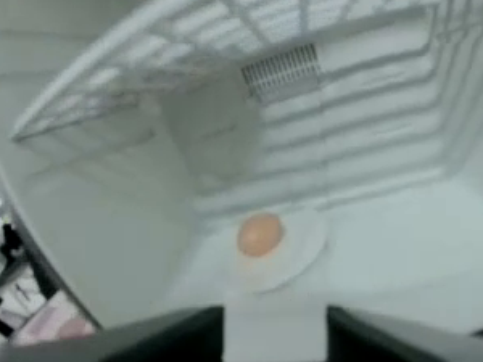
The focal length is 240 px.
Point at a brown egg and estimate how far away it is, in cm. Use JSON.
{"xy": [260, 234], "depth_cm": 26.2}
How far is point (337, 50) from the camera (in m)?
0.238
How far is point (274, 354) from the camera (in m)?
0.159
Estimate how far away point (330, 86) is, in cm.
25.6
